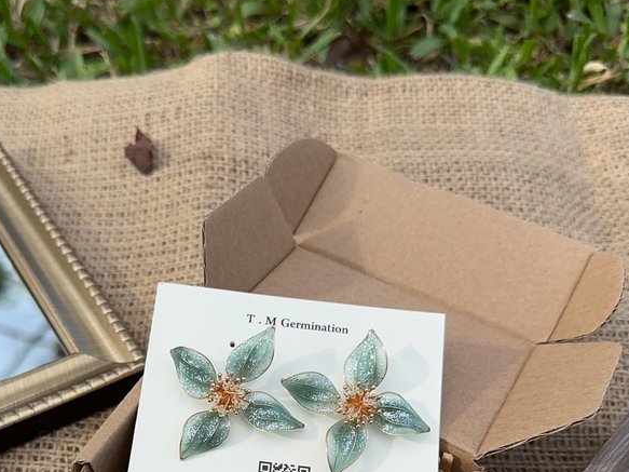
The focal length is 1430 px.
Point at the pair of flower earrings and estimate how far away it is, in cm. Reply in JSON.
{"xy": [299, 388], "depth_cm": 41.4}
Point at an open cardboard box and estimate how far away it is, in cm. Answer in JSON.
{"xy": [392, 269], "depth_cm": 46.0}
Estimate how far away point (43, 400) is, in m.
0.449
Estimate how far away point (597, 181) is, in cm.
53.7
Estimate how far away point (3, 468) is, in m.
0.459
